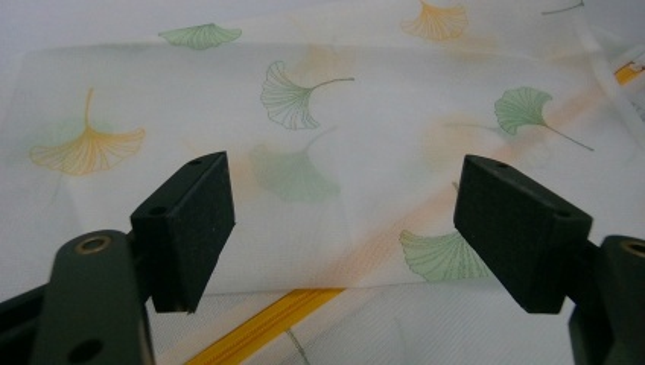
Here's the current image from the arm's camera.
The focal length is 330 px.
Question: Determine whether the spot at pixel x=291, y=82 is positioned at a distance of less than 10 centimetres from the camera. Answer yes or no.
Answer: no

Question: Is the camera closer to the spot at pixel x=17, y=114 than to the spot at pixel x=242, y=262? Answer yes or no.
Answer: no

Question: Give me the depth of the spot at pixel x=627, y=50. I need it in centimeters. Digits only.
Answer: 26.6

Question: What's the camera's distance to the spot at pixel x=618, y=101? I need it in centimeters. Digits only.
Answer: 23.1

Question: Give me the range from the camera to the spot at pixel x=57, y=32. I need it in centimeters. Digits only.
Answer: 25.7

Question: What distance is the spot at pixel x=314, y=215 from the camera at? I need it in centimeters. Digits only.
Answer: 16.7

